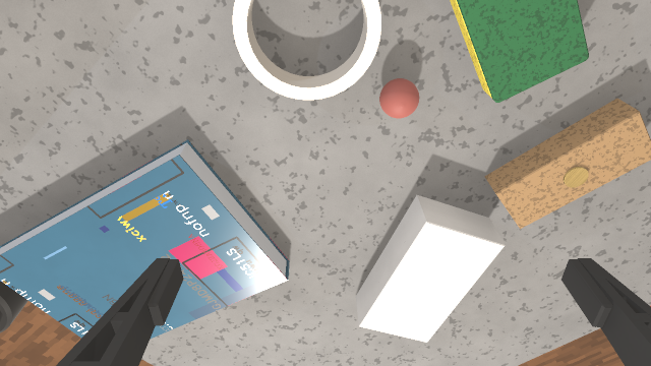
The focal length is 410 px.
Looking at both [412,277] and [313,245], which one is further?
[313,245]

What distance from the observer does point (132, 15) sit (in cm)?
27.7

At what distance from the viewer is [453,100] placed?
1.032ft

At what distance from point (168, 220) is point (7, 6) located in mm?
180

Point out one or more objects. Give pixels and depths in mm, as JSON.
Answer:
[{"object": "sponge", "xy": [520, 41], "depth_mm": 265}, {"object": "ball", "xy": [399, 98], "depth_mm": 284}, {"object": "coin", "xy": [576, 177], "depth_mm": 320}, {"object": "box", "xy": [578, 144], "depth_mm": 309}, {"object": "book", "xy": [137, 232], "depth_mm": 344}]

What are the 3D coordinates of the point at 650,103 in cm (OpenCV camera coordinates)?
(25.1, -6.2, 32.0)

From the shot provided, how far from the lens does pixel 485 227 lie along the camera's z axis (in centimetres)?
35.8

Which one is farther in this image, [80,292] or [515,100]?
[80,292]

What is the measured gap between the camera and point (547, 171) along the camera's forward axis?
0.319 m

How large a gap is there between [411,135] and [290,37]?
12.1 centimetres

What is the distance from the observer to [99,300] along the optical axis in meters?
0.387

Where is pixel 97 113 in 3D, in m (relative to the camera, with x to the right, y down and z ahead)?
(-0.173, -0.053, 0.314)

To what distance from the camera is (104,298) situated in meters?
0.386

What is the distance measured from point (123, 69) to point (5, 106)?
0.098 m

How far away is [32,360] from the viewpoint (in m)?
1.721

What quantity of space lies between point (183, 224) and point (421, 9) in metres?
0.244

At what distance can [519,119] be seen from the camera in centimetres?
32.5

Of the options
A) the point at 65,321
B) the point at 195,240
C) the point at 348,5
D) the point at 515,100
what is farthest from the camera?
the point at 65,321
